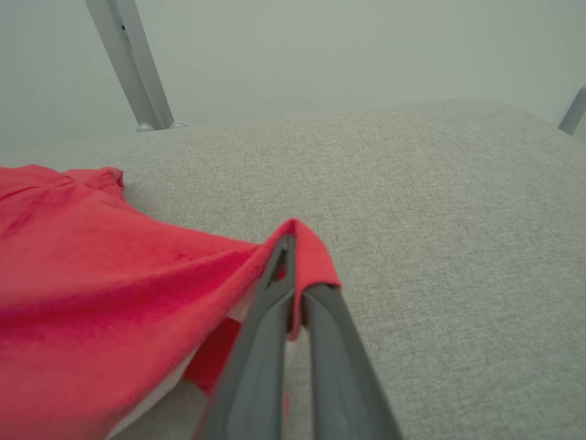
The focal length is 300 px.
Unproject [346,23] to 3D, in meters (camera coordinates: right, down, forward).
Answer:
(0.096, -0.349, 0.529)

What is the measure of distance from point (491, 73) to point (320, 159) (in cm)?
59.7

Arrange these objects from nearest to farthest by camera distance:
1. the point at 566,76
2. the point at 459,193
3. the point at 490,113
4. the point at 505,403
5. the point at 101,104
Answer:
the point at 505,403
the point at 459,193
the point at 490,113
the point at 101,104
the point at 566,76

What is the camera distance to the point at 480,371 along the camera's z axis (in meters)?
0.136

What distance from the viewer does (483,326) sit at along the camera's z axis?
151mm

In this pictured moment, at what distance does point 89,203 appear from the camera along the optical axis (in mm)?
155

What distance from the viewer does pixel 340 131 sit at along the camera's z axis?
303 mm

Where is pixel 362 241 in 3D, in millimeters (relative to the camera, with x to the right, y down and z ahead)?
(44, 14, 191)

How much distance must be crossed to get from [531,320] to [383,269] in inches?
3.03

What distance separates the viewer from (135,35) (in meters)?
0.502

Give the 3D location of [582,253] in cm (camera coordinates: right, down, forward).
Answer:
(17.9, 2.1, 18.3)

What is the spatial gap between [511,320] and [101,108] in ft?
2.317

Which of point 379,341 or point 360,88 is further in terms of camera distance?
point 360,88

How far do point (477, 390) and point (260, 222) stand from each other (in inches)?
5.76

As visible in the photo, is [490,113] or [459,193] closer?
[459,193]

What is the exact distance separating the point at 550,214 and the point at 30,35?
29.47 inches

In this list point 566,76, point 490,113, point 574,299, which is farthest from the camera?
point 566,76

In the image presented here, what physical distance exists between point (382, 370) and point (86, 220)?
0.158m

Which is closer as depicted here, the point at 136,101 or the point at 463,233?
the point at 463,233

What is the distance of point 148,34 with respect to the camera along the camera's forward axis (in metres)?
0.502

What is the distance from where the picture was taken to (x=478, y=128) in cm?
30.0

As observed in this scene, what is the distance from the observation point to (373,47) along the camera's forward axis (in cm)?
56.4

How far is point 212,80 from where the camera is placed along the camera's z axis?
0.566 m
